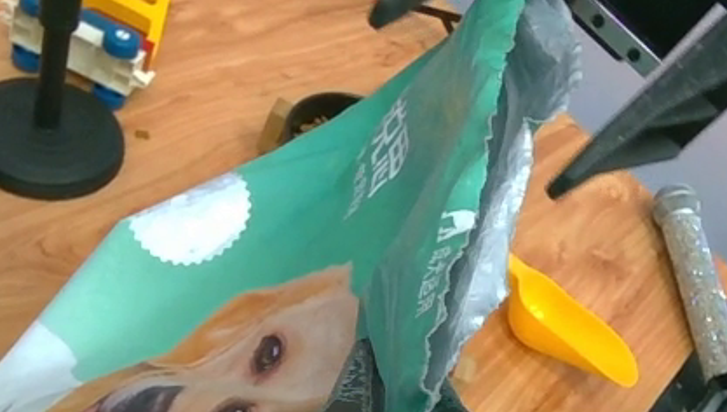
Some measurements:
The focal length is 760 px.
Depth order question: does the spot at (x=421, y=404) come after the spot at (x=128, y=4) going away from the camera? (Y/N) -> N.
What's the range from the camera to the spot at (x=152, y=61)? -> The spot at (x=152, y=61) lies at roughly 66.7 cm from the camera.
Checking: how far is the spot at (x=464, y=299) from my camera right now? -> The camera is separated from the spot at (x=464, y=299) by 10.2 cm.
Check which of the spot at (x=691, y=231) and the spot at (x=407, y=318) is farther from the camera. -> Of the spot at (x=691, y=231) and the spot at (x=407, y=318), the camera is farther from the spot at (x=691, y=231).
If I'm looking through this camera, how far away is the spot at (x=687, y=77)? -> The distance between the lens and the spot at (x=687, y=77) is 24.0 cm.
